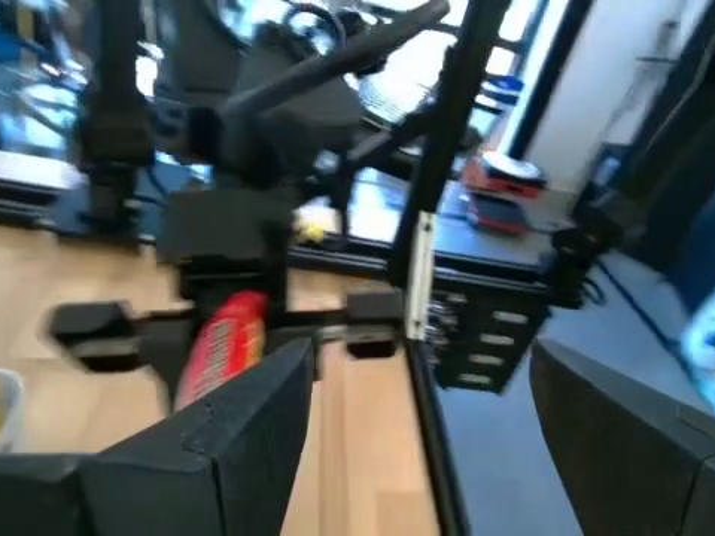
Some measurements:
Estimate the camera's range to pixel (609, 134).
3.218 meters.
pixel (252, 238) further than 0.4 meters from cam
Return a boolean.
False
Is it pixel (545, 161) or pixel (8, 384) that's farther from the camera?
Pixel (545, 161).
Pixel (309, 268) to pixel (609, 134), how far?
3.274 meters.
